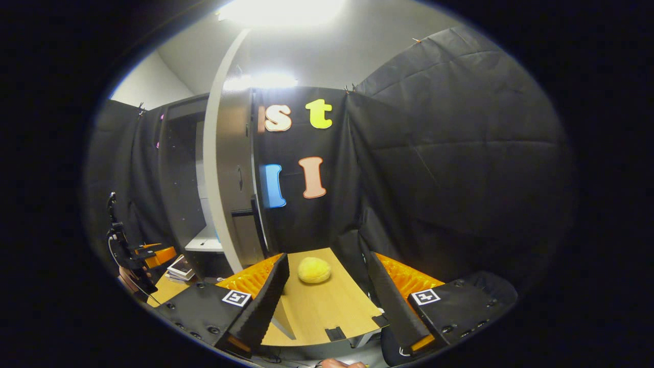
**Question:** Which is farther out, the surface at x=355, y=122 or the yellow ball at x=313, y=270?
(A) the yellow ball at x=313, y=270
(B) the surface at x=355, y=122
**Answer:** (B) the surface at x=355, y=122

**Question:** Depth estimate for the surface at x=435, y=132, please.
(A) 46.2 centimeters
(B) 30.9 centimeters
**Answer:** (A) 46.2 centimeters

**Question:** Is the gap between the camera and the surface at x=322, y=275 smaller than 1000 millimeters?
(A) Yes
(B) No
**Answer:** (A) Yes

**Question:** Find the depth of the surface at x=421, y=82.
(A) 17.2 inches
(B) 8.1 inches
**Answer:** (A) 17.2 inches

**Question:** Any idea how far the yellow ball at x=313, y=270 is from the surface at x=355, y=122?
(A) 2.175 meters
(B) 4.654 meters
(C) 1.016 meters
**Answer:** (C) 1.016 meters

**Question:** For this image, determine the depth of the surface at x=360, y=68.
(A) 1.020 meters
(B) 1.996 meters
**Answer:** (A) 1.020 meters

